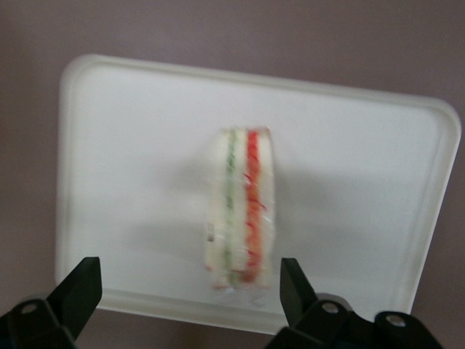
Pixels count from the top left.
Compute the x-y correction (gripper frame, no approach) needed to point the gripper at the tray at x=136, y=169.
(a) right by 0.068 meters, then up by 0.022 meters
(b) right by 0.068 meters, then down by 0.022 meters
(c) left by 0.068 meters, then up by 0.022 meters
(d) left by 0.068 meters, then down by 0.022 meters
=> (c) left by 0.068 meters, then up by 0.022 meters
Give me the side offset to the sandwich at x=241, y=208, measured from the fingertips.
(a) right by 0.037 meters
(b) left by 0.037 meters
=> (a) right by 0.037 meters
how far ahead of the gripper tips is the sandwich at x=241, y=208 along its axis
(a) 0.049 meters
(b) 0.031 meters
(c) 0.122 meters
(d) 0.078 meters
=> (c) 0.122 meters
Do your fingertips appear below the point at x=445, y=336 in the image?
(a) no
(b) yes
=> (a) no
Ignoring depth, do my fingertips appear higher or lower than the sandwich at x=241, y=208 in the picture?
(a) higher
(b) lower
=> (b) lower
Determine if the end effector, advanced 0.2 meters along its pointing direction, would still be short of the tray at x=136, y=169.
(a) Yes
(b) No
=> (b) No
